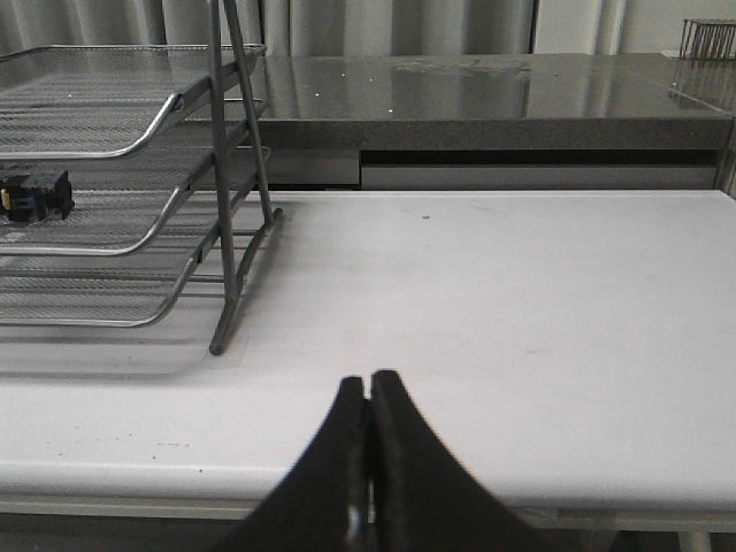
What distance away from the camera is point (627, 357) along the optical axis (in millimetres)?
431

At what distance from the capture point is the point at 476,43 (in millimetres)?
1263

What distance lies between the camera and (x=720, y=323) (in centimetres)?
47.0

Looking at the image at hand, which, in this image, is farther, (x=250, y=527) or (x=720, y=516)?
(x=720, y=516)

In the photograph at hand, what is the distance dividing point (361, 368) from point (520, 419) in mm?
118

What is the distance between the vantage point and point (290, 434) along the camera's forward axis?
0.365 metres

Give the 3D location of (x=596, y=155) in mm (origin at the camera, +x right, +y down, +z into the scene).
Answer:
(299, -138, 734)

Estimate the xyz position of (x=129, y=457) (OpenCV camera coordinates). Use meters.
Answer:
(-0.144, 0.119, 0.350)

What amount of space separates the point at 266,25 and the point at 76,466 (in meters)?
1.122

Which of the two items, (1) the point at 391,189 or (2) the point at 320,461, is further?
(1) the point at 391,189

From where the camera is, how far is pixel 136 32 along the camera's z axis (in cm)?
129.0

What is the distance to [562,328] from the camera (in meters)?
0.466

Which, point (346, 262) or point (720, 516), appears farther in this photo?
point (346, 262)

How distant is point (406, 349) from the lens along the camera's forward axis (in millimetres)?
444

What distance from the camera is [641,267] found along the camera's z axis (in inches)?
21.98

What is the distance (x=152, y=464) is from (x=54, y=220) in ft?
0.681

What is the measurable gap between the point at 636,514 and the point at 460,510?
323mm

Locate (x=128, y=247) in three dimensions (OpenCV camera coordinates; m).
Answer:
(-0.153, -0.010, 0.369)

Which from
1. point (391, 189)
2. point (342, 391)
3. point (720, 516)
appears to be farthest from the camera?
point (391, 189)

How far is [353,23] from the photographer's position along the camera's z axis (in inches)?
50.84

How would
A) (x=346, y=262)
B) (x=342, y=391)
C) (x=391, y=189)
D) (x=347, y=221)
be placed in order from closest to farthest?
(x=342, y=391) < (x=346, y=262) < (x=347, y=221) < (x=391, y=189)

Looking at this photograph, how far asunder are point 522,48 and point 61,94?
1.002 meters

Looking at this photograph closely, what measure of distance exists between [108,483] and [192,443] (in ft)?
0.167
